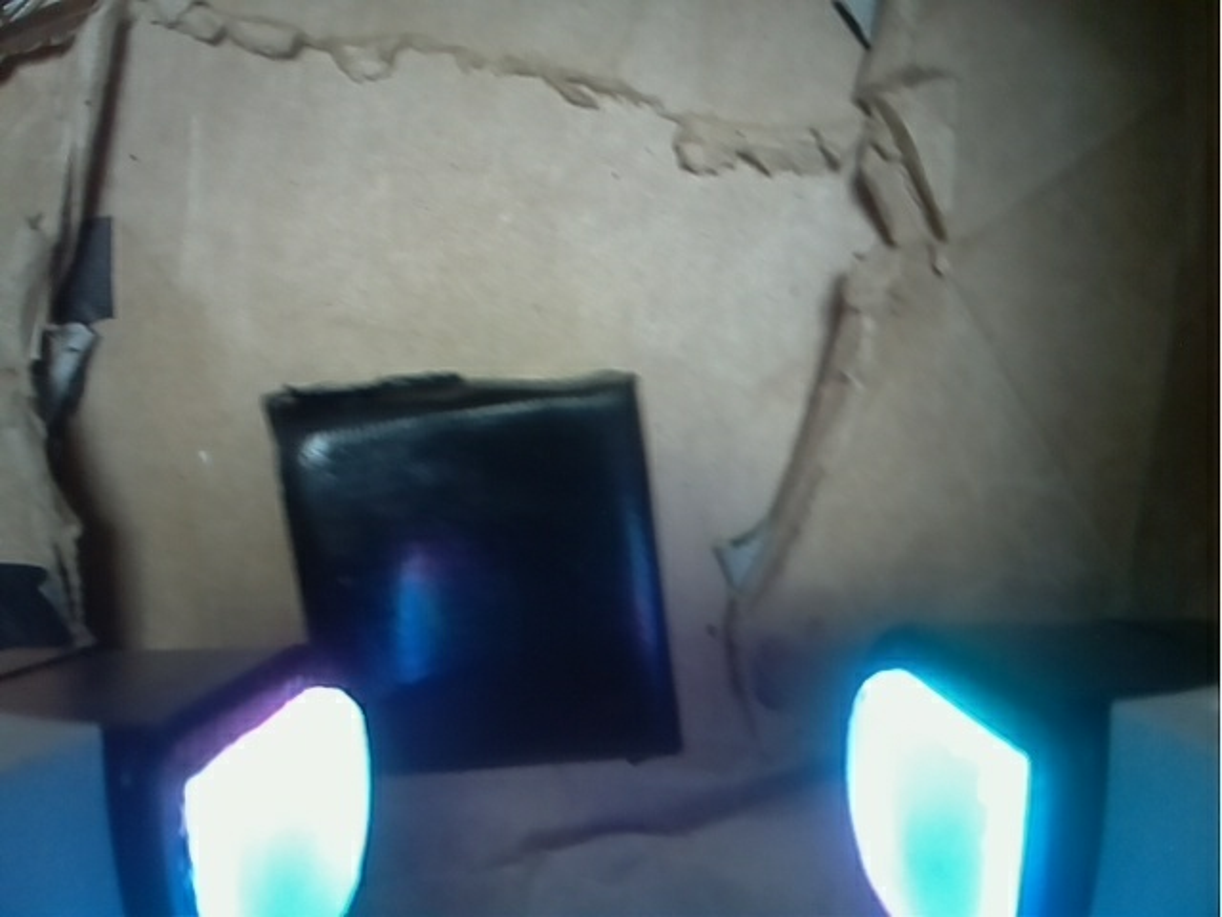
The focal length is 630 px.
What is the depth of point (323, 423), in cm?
6.8
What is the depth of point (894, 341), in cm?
8.8
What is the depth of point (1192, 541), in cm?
8.7
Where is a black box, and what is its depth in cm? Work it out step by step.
Location: (478, 564)
Edge pixels: (301, 596), (655, 550)
Size in the image = √((655 - 301)² + (596 - 550)²) = 357 px
Actual size ≈ 4.1 cm
Depth = focal length × actual size / size in the image = 630 × 4.1 / 357 = 7.2 cm
